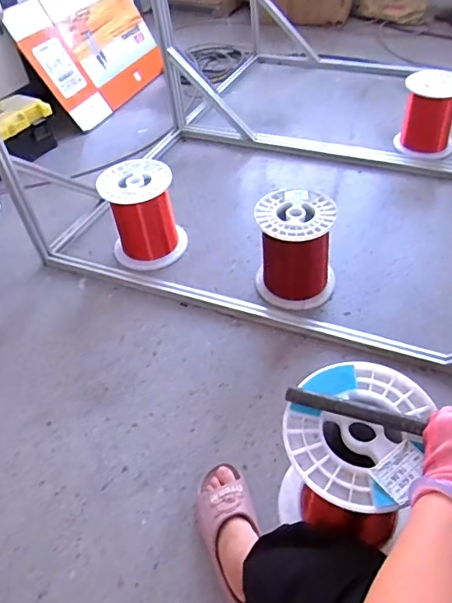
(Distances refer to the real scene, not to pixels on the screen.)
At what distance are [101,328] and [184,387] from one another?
288mm

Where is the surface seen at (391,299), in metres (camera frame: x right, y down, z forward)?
(0.418, -0.004, 1.193)

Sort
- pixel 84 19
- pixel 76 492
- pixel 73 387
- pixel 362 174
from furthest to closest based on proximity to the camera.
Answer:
pixel 84 19, pixel 362 174, pixel 73 387, pixel 76 492

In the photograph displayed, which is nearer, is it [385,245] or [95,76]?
[385,245]

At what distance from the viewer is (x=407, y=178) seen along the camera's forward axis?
1.564 metres

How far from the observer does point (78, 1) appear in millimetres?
1965

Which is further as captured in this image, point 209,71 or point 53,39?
point 209,71

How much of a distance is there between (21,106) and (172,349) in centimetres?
114.4

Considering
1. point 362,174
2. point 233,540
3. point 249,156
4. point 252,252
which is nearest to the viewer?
point 233,540

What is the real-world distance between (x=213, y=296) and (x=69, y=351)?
37.1 cm

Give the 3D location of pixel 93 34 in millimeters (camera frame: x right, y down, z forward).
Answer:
(-546, -1106, 2001)

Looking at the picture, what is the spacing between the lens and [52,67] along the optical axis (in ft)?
6.089

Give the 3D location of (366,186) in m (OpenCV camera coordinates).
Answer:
(0.467, -0.381, 1.559)

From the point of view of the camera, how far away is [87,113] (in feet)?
6.389

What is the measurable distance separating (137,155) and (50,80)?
18.03 inches

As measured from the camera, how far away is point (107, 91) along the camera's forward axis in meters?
2.018

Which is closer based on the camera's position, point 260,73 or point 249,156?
point 249,156

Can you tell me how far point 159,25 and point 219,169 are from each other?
51.1 centimetres

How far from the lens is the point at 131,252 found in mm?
1373

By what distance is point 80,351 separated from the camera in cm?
118.7

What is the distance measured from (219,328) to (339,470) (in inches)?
27.99

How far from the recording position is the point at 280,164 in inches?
66.60

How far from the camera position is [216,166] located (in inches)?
69.27
